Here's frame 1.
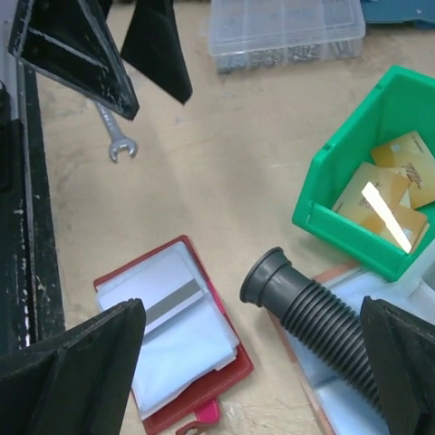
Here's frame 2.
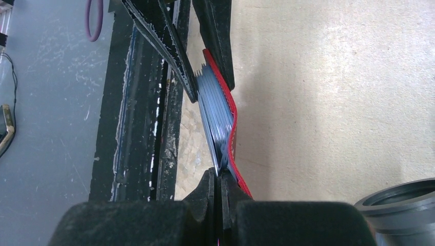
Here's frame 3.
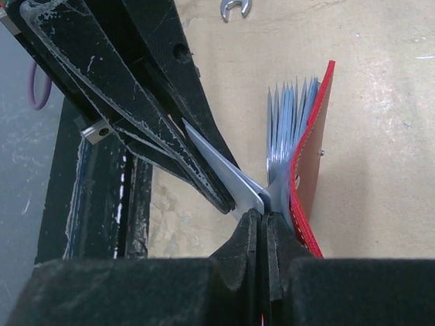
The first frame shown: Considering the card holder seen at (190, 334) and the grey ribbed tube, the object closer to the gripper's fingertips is the grey ribbed tube.
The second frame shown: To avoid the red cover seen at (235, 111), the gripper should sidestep left.
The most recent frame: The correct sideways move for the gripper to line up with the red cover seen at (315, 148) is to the right.
